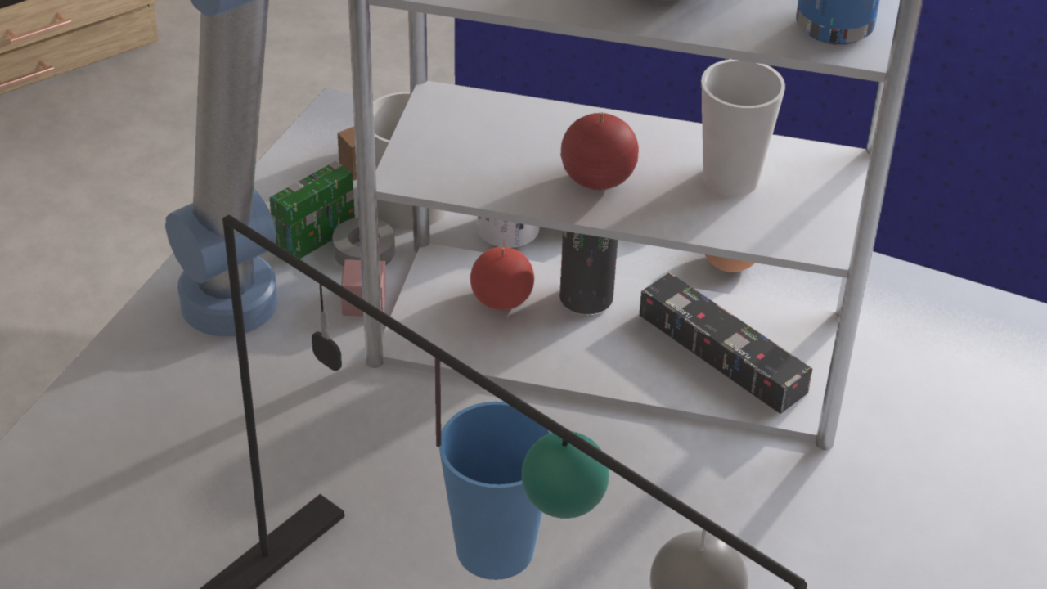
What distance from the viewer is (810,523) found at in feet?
5.29

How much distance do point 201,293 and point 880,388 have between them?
0.66 m

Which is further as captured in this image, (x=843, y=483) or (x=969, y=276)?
(x=969, y=276)

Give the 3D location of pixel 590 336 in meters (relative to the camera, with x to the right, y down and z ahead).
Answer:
(0.064, 0.041, 1.768)

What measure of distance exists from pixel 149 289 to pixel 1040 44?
1019 mm

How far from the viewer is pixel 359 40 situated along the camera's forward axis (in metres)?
1.49

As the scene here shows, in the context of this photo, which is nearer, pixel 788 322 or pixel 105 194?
pixel 788 322

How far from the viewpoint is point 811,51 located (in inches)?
56.06

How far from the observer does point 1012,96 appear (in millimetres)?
2113

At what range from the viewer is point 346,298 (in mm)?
1246

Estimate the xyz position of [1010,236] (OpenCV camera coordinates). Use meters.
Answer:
(0.595, -0.070, 2.236)

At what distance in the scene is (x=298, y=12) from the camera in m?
3.56

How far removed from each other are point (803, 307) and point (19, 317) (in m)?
1.54

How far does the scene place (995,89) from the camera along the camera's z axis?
2116 mm

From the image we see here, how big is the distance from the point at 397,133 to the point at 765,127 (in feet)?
1.11

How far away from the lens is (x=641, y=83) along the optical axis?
2.33 m

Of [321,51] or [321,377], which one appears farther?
[321,51]
